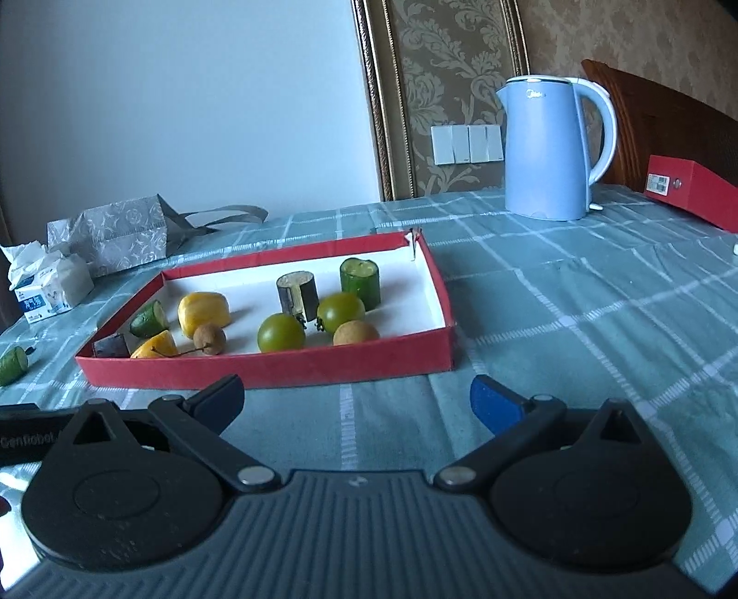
Is the surface at (580,293) farther from the camera than the surface at (490,237), or is it the other way around? Answer: The surface at (490,237), I'd say.
Tell me whether the surface at (598,201) is closer to the camera than the surface at (451,422). (Y/N) Answer: N
Of the surface at (376,302) and the surface at (389,42), which has the smaller depth? Answer: The surface at (376,302) is nearer.
